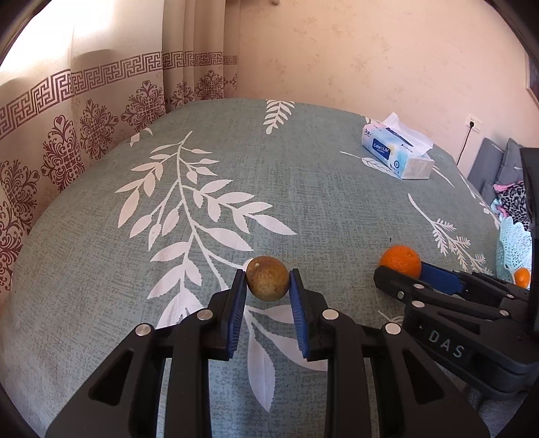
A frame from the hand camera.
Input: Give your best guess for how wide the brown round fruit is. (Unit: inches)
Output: The brown round fruit is roughly 0.9 inches across.
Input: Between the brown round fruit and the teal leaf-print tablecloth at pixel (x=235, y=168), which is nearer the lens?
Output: Of the teal leaf-print tablecloth and the brown round fruit, the one in front from the camera's view is the brown round fruit.
